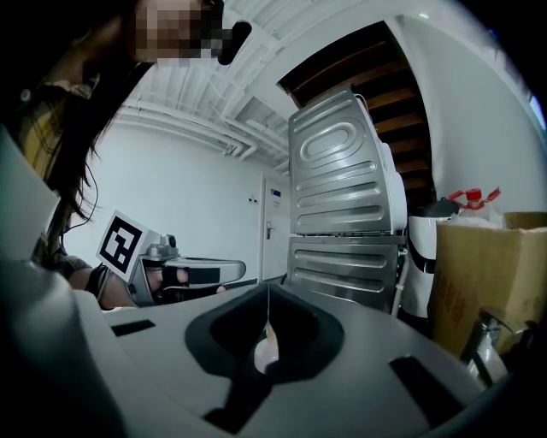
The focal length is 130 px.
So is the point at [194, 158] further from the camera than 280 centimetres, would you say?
No.
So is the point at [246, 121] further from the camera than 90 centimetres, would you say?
Yes.
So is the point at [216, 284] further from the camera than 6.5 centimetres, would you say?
Yes.
